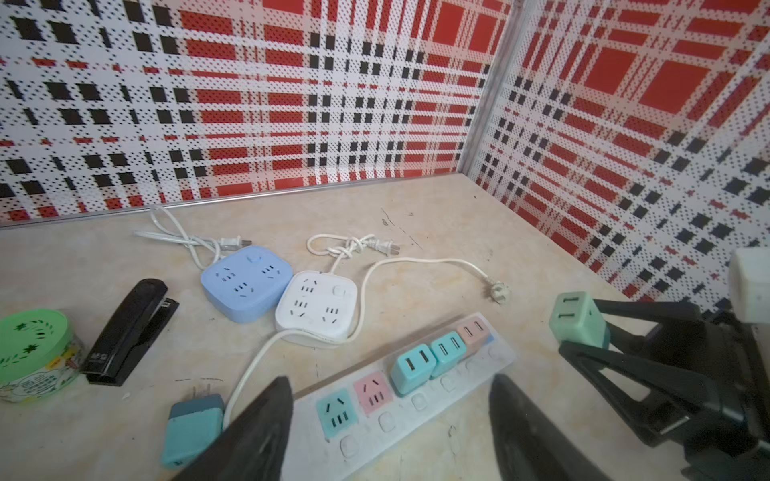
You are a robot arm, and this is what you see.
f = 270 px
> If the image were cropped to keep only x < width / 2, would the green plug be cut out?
Yes.
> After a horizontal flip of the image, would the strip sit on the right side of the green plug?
Yes.
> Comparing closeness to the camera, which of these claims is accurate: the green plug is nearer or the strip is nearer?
The green plug is nearer.
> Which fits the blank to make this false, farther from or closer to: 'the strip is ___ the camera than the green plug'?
Closer to.
